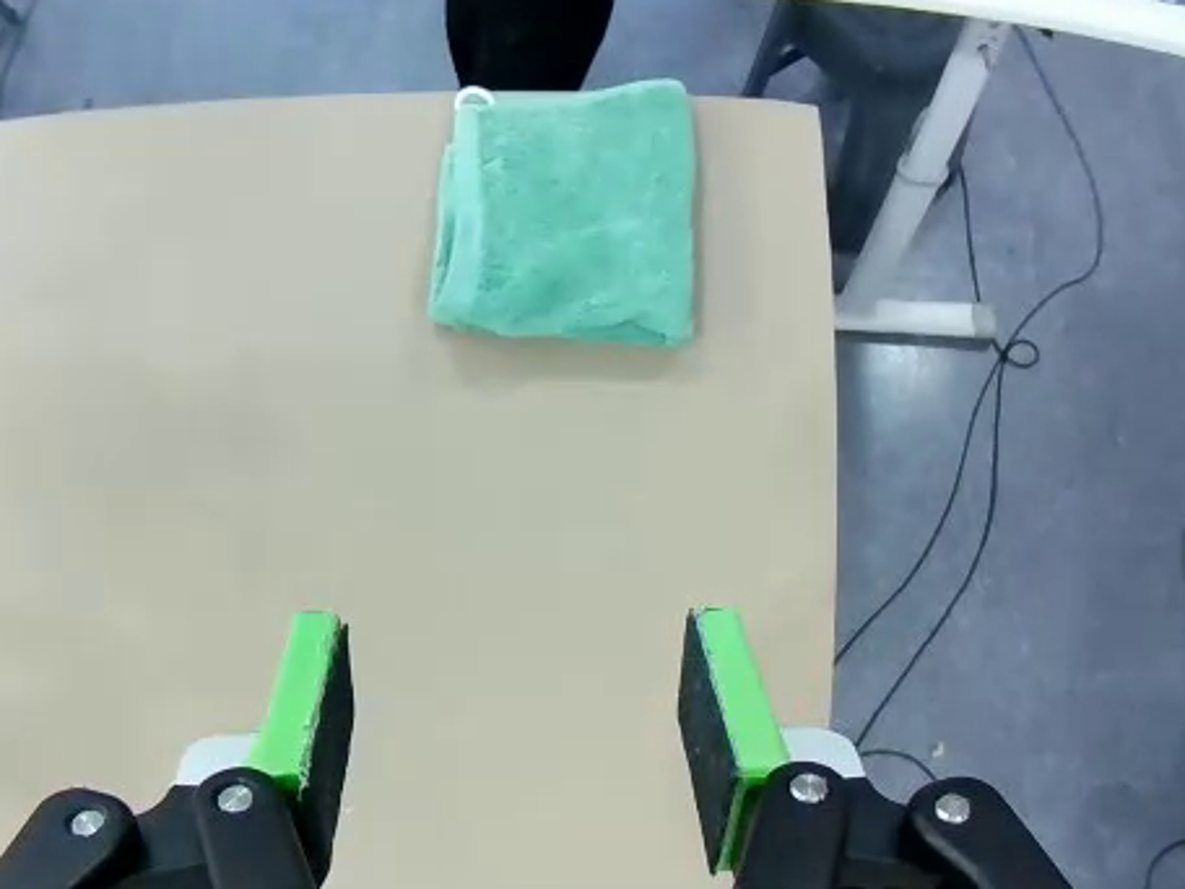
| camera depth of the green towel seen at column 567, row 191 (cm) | 61 |
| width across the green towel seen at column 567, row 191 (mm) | 166 |
